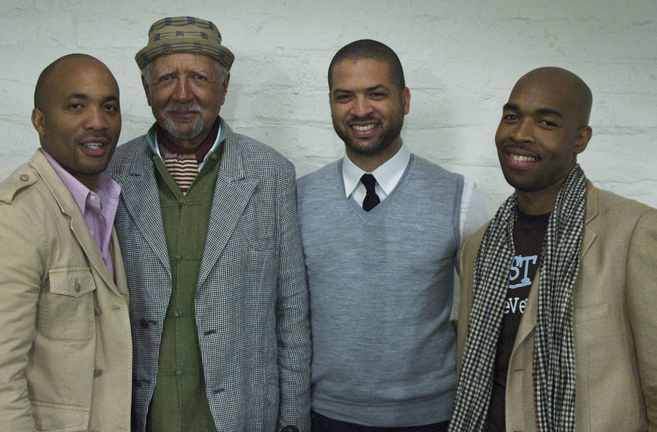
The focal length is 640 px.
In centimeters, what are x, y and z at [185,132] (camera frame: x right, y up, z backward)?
(-38, 22, -171)

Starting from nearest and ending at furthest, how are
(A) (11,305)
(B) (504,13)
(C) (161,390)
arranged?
(A) (11,305)
(C) (161,390)
(B) (504,13)

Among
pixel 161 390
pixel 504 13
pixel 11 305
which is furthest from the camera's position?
pixel 504 13

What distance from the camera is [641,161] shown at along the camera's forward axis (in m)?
2.07

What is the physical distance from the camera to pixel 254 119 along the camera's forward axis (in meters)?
2.14

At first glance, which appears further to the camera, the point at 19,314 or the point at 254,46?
the point at 254,46

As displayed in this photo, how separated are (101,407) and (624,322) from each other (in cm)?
117

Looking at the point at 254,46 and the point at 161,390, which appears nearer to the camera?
the point at 161,390

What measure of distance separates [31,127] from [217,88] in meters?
0.81

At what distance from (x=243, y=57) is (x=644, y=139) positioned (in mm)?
1344

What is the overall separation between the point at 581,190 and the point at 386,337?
632mm

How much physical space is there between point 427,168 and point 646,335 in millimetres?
756

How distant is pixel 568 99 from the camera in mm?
1464

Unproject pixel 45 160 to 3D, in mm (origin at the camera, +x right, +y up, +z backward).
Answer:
(-644, 126, -1453)

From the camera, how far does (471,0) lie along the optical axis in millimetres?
2064

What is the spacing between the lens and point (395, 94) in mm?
1780

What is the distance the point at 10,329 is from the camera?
1.27 m

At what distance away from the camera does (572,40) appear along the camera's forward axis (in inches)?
81.0

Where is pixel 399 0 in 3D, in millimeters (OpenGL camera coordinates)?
(232, 703, -2074)

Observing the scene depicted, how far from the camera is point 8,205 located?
1.34m

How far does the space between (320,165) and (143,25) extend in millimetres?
753

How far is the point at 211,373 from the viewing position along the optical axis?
1.62 metres
